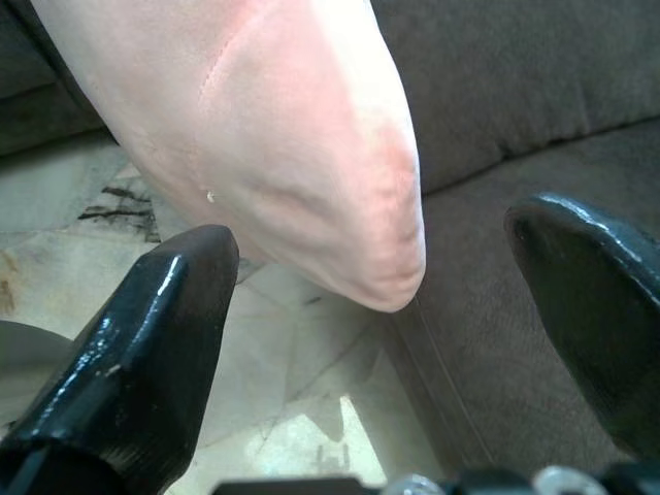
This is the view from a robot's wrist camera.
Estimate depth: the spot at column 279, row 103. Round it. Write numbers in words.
Six inches.
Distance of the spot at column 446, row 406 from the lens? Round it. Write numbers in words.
Sixteen inches.
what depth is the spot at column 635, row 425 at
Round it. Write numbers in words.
Three inches.
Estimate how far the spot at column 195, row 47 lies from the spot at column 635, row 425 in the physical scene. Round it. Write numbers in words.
Seven inches.
